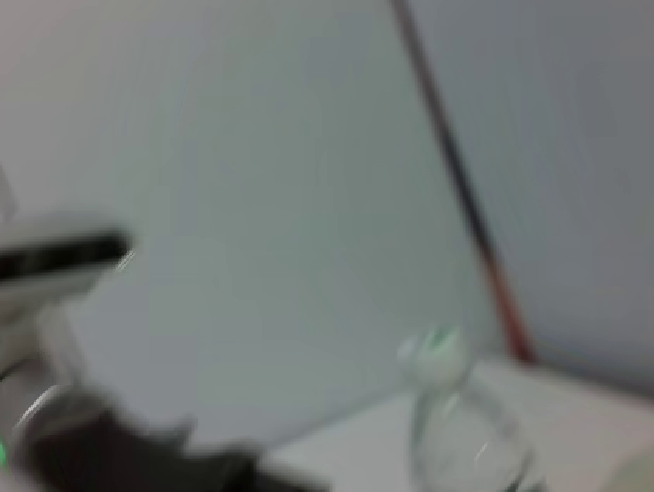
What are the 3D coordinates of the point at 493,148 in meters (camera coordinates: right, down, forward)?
(0.152, -0.090, 0.860)

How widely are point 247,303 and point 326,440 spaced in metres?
0.144

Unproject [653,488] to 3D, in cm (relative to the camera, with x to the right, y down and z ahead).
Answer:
(17.6, 13.1, 52.2)

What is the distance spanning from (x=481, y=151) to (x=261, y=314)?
0.257 metres

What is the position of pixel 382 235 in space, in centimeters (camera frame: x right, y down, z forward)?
(5.4, -1.1, 91.6)

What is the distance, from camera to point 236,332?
2.859 ft

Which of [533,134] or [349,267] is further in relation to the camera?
[349,267]

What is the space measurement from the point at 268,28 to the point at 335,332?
0.966 ft

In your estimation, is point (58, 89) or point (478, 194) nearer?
point (58, 89)

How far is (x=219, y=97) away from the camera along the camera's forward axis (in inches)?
33.42

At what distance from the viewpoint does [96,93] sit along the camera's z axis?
809 millimetres

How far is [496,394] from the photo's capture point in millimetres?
841

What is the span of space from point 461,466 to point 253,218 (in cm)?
46.7

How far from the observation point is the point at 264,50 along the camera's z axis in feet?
2.830

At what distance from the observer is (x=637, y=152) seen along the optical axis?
67.8 cm

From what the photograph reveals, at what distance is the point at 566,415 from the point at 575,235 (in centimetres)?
15.1

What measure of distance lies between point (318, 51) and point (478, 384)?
0.344m

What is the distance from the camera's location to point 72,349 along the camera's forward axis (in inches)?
32.44

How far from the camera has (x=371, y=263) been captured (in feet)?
2.998

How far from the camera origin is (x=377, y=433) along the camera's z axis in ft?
2.763
